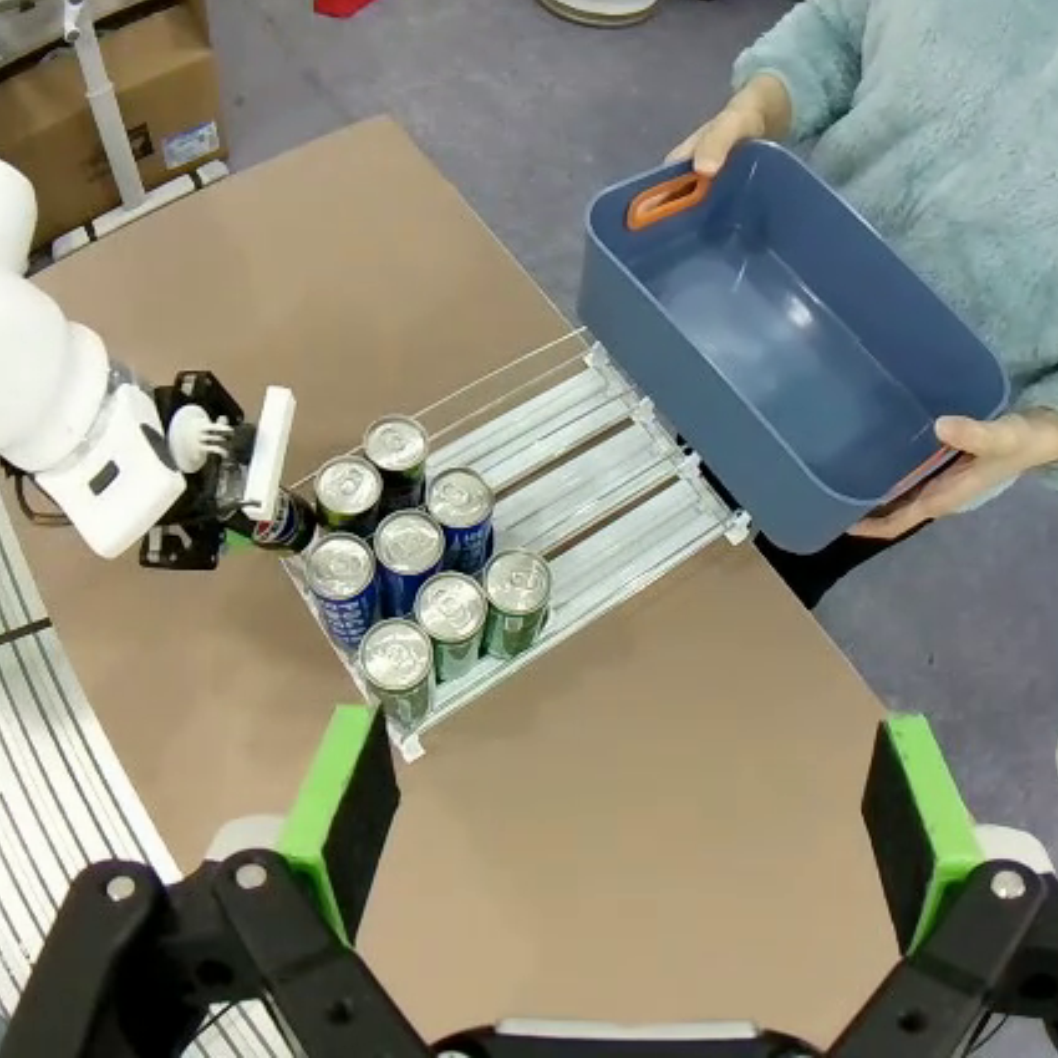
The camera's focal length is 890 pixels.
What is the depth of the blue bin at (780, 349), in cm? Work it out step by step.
Real span ≈ 30.3 cm
Opposite edges: (638, 174), (911, 481)
Span in pixels = √((911 - 638)² + (481 - 174)²) = 411 px
Distance from the camera = focal length × real span / span in pixels = 890 × 30.3 / 411 = 65.6 cm
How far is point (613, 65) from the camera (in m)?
2.468
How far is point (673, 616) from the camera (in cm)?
80.1
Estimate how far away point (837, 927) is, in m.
0.694
